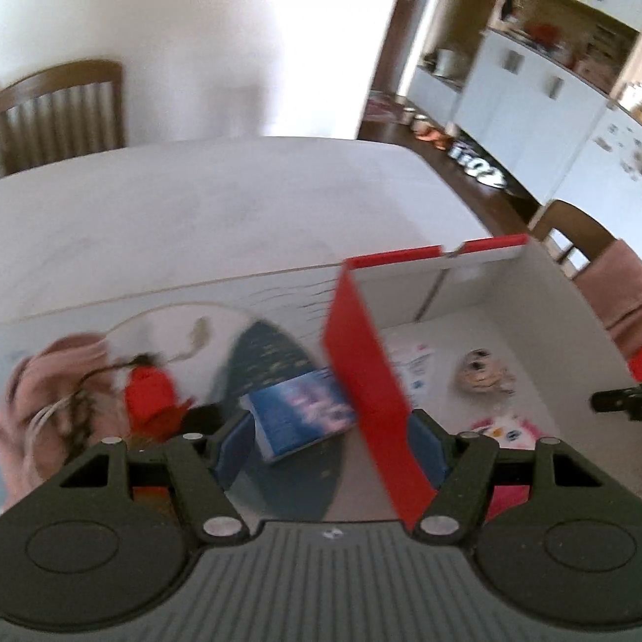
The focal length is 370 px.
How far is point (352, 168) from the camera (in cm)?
50.7
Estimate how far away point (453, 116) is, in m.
2.237
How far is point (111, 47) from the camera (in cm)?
68.2
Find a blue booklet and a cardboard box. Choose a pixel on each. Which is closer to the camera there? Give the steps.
Blue booklet: at (295, 413), depth ≈ 25.8 cm
Cardboard box: at (498, 295), depth ≈ 37.2 cm
Depths: 25.8 < 37.2
Answer: blue booklet
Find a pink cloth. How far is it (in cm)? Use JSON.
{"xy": [621, 291], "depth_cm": 52.7}
